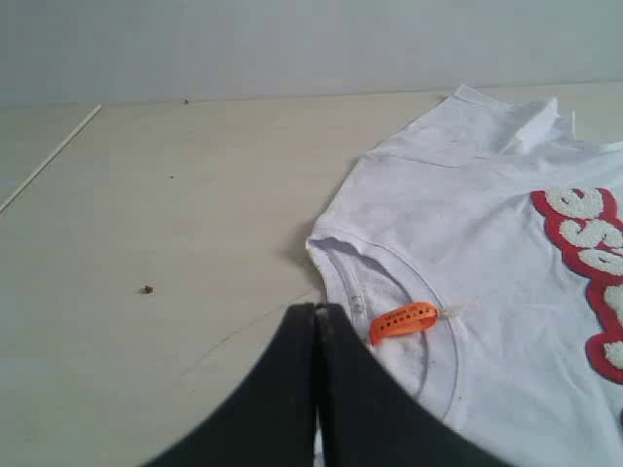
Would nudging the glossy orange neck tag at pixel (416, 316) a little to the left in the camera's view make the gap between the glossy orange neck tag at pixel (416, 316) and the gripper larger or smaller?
smaller
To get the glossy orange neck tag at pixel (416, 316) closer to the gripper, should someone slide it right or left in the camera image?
left
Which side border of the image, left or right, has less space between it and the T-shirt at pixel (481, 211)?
right
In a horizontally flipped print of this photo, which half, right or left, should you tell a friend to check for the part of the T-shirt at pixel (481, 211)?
left
